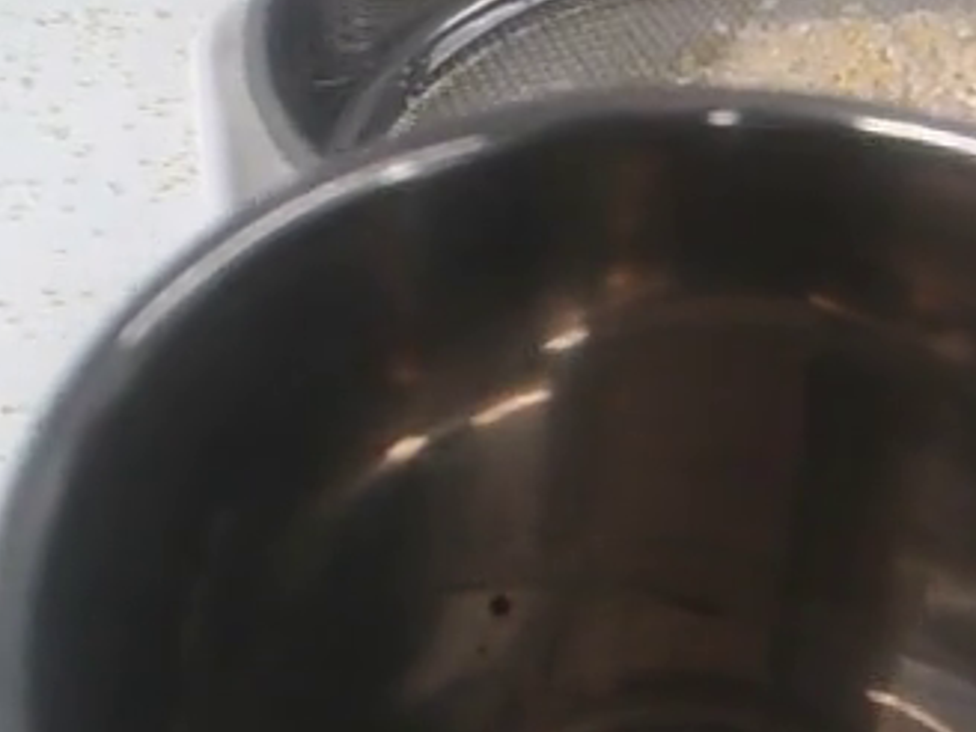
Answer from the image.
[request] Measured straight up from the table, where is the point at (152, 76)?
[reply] 0 mm.
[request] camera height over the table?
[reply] 190 mm.
